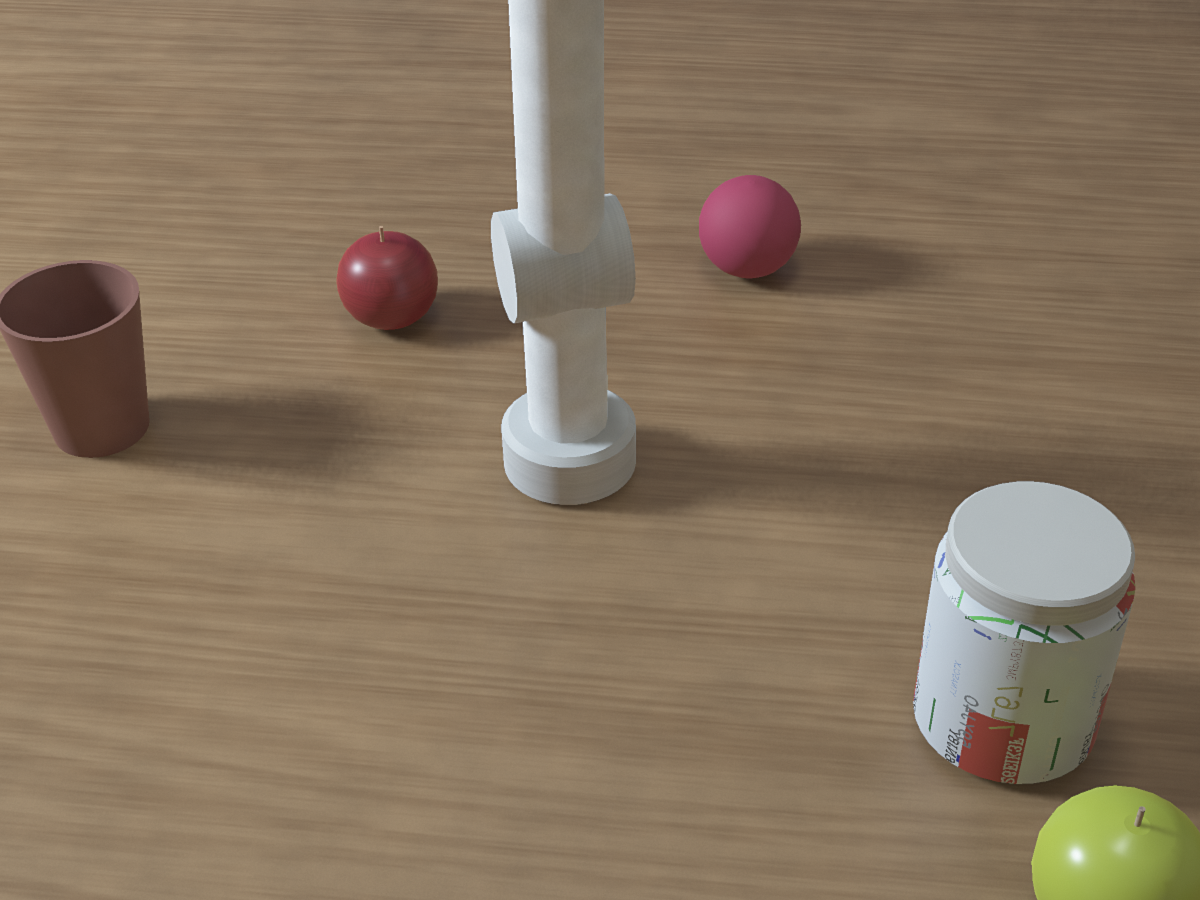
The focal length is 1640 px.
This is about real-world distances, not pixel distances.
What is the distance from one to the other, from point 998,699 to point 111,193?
0.759 metres

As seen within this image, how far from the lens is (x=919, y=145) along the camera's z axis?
121.5 cm

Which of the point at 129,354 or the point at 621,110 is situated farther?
the point at 621,110

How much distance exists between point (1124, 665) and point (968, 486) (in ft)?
0.481

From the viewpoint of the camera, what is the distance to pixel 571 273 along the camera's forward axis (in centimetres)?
82.6

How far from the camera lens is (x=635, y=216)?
114.6cm

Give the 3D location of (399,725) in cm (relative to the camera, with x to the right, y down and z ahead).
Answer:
(-9.7, 13.4, 79.6)

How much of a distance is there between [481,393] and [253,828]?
0.332 m

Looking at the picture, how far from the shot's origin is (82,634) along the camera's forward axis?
0.847 meters

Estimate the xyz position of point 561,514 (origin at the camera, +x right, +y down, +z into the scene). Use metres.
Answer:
(-0.021, 0.036, 0.911)

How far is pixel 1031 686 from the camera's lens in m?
0.713

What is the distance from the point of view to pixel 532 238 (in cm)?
82.1

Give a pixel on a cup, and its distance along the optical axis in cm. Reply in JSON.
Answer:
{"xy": [83, 368], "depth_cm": 90.5}

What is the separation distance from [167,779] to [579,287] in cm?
31.1

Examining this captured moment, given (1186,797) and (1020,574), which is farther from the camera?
(1186,797)

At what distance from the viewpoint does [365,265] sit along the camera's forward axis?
3.312 ft

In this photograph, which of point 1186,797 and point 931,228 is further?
point 931,228

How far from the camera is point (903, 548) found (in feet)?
2.903
